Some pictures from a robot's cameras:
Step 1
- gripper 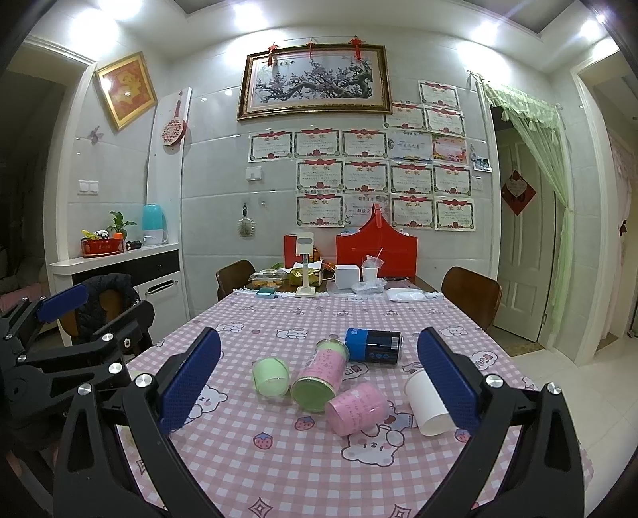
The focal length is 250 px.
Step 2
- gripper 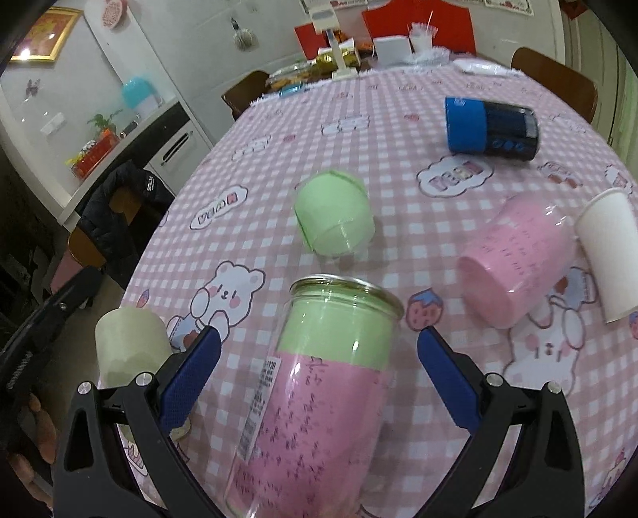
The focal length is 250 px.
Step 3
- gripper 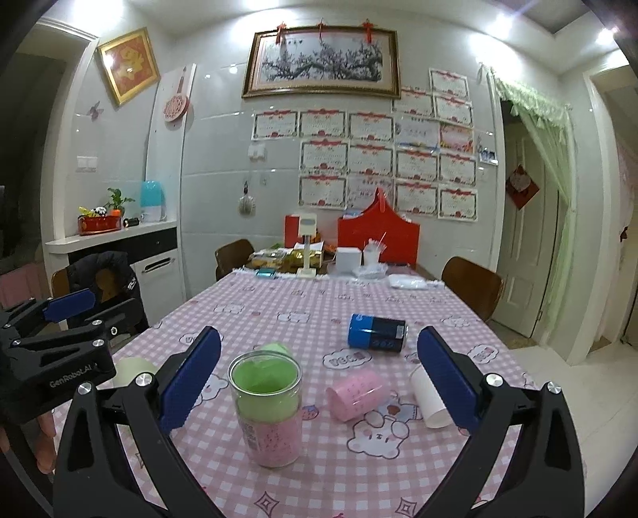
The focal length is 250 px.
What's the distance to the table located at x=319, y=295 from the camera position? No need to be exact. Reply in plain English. Close to 750 millimetres.
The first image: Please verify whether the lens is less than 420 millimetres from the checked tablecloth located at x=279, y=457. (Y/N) Y
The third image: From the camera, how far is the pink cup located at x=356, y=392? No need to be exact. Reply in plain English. 278 millimetres.
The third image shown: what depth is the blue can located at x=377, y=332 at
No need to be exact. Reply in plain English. Roughly 436 millimetres.
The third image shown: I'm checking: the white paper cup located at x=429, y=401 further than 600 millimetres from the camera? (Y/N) N
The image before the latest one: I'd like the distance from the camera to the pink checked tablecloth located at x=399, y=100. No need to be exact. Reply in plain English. The depth is 356 millimetres.
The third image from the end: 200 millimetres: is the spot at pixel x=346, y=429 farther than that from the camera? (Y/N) Y
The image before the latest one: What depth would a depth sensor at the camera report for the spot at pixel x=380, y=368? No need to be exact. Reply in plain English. Depth: 103 millimetres.
